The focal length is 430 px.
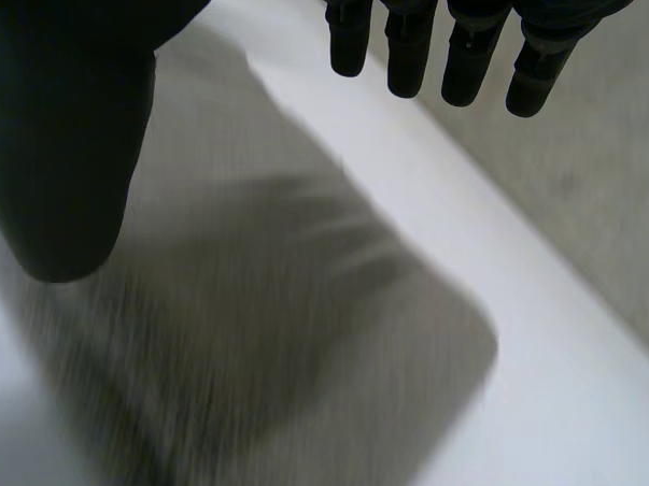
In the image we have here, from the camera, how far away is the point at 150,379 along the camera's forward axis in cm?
15.2

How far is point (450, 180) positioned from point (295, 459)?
0.418m

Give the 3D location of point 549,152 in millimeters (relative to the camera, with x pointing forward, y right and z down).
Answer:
(589, 315, -128)

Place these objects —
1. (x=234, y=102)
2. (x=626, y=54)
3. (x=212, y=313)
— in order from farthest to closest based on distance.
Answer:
1. (x=626, y=54)
2. (x=234, y=102)
3. (x=212, y=313)

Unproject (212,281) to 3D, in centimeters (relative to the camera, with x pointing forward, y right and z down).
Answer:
(19.4, -5.1, 1.7)

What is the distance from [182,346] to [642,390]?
1.604 ft

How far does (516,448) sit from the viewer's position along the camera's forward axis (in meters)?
0.242

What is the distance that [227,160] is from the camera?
0.849ft

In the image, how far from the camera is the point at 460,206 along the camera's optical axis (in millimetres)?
469

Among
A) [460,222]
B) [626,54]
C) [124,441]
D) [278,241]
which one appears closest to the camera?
[124,441]

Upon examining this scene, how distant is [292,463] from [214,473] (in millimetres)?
31

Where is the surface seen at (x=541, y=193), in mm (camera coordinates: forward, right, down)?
(601, 311, -72)

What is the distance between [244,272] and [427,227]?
212 millimetres

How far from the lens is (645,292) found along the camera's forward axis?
542 millimetres

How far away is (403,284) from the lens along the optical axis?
28.5 centimetres

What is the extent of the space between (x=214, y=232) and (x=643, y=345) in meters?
0.600

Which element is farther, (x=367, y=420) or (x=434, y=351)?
(x=434, y=351)

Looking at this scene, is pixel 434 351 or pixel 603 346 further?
pixel 603 346

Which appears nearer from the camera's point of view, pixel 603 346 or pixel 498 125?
pixel 603 346

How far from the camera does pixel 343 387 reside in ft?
0.650

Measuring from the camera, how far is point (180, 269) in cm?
18.8

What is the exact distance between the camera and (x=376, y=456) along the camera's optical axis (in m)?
0.184

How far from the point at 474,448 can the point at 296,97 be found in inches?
12.44
